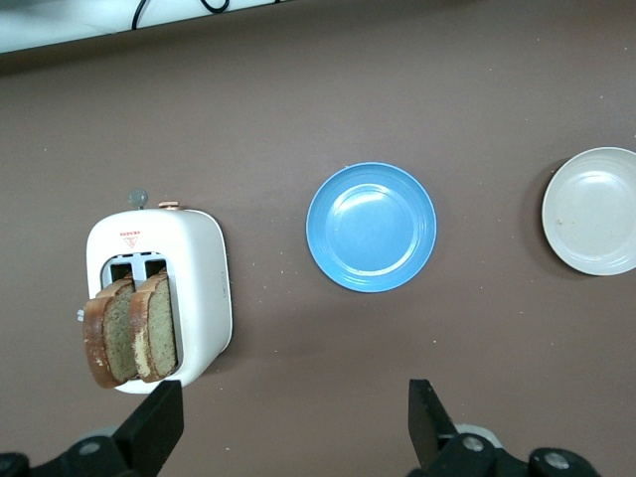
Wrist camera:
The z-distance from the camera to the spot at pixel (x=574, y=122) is 604 mm.
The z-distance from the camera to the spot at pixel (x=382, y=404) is 624 mm.
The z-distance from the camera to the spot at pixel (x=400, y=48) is 598 mm.
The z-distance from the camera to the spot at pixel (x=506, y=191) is 609 mm.
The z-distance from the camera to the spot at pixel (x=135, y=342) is 378 mm.
